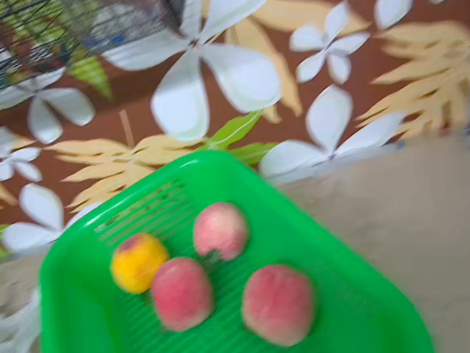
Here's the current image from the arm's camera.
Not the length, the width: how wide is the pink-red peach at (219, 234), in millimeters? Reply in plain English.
About 67 mm.
